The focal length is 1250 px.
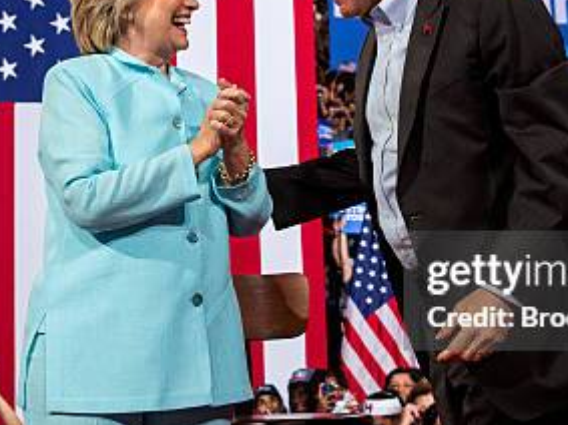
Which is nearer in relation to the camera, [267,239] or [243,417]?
[243,417]

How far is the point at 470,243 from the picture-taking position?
67.9 inches

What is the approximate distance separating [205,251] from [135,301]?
14 centimetres

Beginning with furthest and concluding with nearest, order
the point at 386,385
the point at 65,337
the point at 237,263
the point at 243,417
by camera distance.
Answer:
the point at 386,385 → the point at 237,263 → the point at 243,417 → the point at 65,337

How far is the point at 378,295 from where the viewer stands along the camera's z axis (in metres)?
5.91

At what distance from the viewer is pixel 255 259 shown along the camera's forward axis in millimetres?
4267

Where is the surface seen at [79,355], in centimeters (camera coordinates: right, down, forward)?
(-27, 19, 164)

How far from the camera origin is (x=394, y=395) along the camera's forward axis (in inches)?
198

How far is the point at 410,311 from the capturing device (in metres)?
1.79

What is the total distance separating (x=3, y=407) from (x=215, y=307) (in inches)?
96.2

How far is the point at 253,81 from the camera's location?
4.39 m

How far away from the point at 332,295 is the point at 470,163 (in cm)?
501

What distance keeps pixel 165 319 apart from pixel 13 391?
2.59 metres

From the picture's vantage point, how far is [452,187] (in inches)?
70.0

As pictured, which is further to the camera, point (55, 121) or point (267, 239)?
point (267, 239)

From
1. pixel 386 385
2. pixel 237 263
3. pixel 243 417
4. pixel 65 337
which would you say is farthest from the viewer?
pixel 386 385

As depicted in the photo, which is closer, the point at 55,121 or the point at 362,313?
the point at 55,121

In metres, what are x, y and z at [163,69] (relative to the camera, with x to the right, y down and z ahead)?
(-0.18, -0.21, 1.86)

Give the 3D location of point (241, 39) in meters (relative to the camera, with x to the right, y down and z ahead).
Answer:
(-0.15, -0.62, 4.41)

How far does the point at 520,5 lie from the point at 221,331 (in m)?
0.64

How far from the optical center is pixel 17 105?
4275 mm

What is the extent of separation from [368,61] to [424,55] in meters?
0.21

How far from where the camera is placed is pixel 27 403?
1694mm
